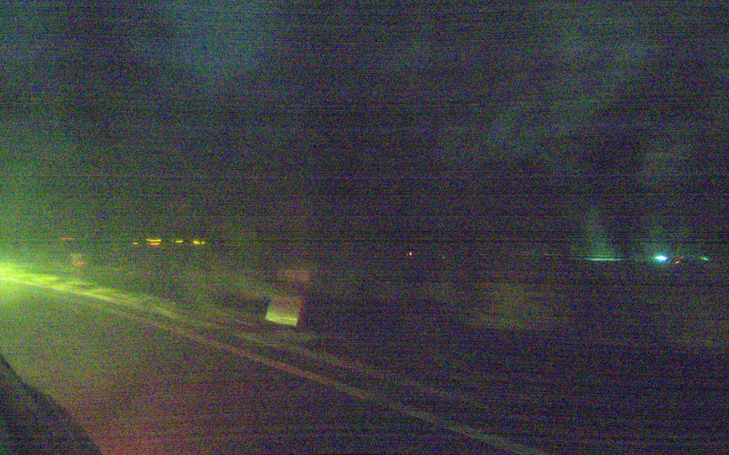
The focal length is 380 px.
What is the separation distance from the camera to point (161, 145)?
22.5 meters

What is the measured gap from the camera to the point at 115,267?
1841 cm

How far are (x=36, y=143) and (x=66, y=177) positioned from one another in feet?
10.3

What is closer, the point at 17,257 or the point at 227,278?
the point at 227,278

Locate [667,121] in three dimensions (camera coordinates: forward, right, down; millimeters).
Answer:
(13988, 11398, -3778)

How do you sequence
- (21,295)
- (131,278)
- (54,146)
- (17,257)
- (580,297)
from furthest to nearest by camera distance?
(17,257) → (54,146) → (131,278) → (21,295) → (580,297)

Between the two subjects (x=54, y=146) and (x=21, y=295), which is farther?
(x=54, y=146)

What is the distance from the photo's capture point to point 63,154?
18983 mm

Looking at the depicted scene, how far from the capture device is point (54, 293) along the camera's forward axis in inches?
377

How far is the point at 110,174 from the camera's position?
54.6 ft

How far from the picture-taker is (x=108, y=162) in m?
19.4

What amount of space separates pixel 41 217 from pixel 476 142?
73.0 feet

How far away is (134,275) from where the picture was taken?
50.1 feet

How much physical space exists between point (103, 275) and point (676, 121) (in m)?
23.4

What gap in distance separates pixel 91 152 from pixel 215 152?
10.1 metres

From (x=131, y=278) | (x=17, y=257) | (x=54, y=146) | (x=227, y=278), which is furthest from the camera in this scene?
(x=17, y=257)

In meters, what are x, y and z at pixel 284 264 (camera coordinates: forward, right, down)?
(13.14, -2.58, 1.30)

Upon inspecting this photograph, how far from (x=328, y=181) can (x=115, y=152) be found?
1088cm

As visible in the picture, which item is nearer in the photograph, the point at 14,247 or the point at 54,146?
the point at 54,146

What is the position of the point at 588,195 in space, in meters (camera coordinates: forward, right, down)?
(11.70, 7.10, -0.94)

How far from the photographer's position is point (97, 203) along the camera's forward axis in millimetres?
18665

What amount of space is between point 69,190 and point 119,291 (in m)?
14.0

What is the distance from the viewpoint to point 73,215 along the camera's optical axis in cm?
2312
